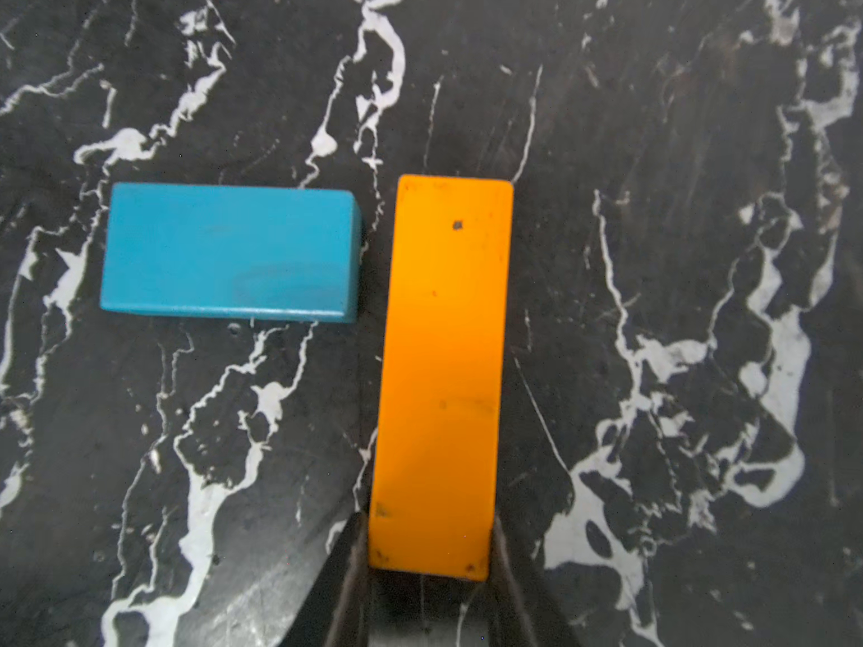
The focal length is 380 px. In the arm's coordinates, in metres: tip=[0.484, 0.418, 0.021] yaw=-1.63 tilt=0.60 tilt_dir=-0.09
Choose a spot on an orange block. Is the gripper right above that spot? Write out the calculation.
Orange block: pixel (446, 370)
Where the gripper would land: (434, 529)
Gap right in the picture ≈ 0.002 m
Gap up in the picture ≈ 0.037 m
Picture right, in the arm's axes = (cos(yaw), sin(yaw)) = (cos(-1.63), sin(-1.63)) = (-0.059, -0.998)
Picture up, in the arm's axes = (-sin(yaw), cos(yaw)) = (0.998, -0.059)
Move = gap right × picture right + gap up × picture up = 0.002 × (-0.059, -0.998) + 0.037 × (0.998, -0.059) = (0.037, -0.004) m
Goal = tip + move = (0.484, 0.418) + (0.037, -0.004) = (0.521, 0.414) m
Distance to move = √(0.037² + (-0.004)²) = 0.037 m
Lined up (within 0.02 m)? 0.037 ≥ 0.02, so no
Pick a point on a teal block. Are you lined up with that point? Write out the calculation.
Teal block: pixel (230, 253)
Where the gripper would land: (434, 529)
Gap right in the picture ≈ -0.050 m
Gap up in the picture ≈ 0.062 m
Picture right, in the arm's axes = (cos(yaw), sin(yaw)) = (cos(-1.63), sin(-1.63)) = (-0.059, -0.998)
Picture up, in the arm's axes = (-sin(yaw), cos(yaw)) = (0.998, -0.059)
Move = gap right × picture right + gap up × picture up = -0.050 × (-0.059, -0.998) + 0.062 × (0.998, -0.059) = (0.065, 0.046) m
Goal = tip + move = (0.484, 0.418) + (0.065, 0.046) = (0.549, 0.464) m
Distance to move = √(0.065² + 0.046²) = 0.080 m
Lined up (within 0.02 m)? 0.080 ≥ 0.02, so no
